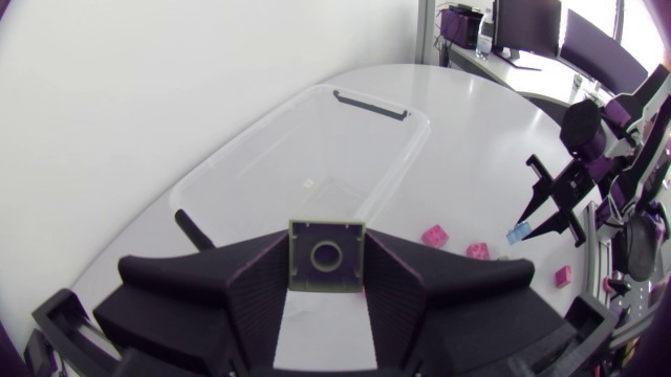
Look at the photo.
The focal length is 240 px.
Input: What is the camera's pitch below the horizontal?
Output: 50 deg
